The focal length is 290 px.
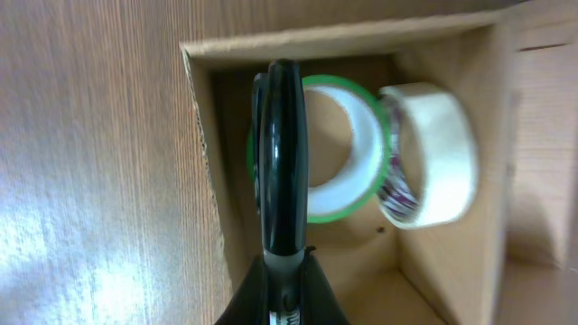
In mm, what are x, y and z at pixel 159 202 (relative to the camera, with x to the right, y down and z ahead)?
(-98, 32, 225)

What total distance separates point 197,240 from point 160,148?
0.08m

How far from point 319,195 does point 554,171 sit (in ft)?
0.64

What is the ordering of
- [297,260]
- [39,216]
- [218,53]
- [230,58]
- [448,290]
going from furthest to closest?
[39,216] → [448,290] → [230,58] → [218,53] → [297,260]

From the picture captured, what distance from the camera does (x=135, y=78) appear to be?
20.4 cm

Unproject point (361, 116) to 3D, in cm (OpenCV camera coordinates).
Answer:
(5.3, -3.1, 20.5)

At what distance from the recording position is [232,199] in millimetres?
224

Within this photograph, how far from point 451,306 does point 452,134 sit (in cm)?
11.7

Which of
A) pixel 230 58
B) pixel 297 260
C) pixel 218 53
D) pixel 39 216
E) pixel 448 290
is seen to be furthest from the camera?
pixel 39 216

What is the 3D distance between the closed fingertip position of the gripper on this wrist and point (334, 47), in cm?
12.0

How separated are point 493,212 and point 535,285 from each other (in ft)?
0.46

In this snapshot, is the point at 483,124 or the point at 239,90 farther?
the point at 239,90

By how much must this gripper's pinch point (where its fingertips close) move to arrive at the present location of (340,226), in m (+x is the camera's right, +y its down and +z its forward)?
(0.046, 0.020, 0.156)

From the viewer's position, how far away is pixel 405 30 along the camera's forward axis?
0.13 m

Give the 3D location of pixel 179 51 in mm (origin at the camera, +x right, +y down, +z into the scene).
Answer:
(-75, -77, 205)

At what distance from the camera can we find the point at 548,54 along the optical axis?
0.24m

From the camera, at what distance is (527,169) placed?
0.25 m

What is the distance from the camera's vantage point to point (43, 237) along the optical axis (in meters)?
0.22

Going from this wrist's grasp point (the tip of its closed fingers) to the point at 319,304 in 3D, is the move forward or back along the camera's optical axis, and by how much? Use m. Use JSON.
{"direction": "back", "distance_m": 0.032}

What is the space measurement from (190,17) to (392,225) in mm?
230

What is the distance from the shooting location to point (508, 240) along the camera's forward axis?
26.8 cm

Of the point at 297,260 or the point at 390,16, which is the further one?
the point at 390,16

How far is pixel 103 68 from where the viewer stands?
20.0cm

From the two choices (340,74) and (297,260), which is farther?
(340,74)

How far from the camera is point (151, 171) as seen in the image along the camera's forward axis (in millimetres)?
219

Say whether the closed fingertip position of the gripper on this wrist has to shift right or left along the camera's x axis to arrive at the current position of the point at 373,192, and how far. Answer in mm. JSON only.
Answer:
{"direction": "right", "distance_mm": 57}

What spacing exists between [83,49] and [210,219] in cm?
15.0
